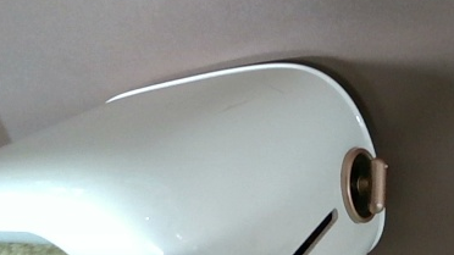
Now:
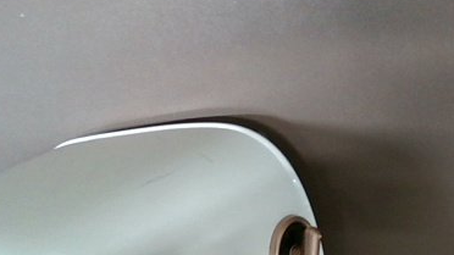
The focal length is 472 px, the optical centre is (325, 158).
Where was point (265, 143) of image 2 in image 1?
[327, 79]
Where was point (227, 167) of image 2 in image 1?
[295, 99]
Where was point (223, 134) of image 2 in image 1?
[288, 72]
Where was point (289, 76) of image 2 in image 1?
[349, 12]
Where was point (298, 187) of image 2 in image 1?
[360, 121]
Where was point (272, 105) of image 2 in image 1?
[330, 44]
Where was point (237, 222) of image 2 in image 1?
[310, 149]
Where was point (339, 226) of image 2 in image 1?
[397, 164]
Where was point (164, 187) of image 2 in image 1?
[240, 114]
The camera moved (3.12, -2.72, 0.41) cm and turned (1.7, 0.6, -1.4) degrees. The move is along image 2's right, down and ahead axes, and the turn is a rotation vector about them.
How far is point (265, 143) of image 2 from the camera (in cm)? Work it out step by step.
Same point in image 1: (327, 79)
Lens distortion: small
Corrected for the turn = (327, 79) rotated by (-1.7, -0.6, 1.4) degrees = (324, 93)
Shift in x = 324 − 265 = 59 px
Pixels from centre = 324 − 325 = -1 px
Depth = (focal length × move right − pixels from centre × move ahead) ÷ shift = (472 × 3.12 − (-1) × 0.41) ÷ 59 = (1472.64 − (-0.41)) ÷ 59 = 1473.05 ÷ 59 = 25.0 cm
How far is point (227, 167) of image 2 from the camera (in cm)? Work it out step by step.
Same point in image 1: (295, 99)
Lens distortion: small
Corrected for the turn = (295, 99) rotated by (-1.7, -0.6, 1.4) degrees = (291, 112)
Shift in x = 291 − 227 = 64 px
Pixels from centre = 291 − 325 = -34 px
Depth = (focal length × move right − pixels from centre × move ahead) ÷ shift = (472 × 3.12 − (-34) × 0.41) ÷ 64 = (1472.64 − (-13.94)) ÷ 64 = 1486.58 ÷ 64 = 23.2 cm
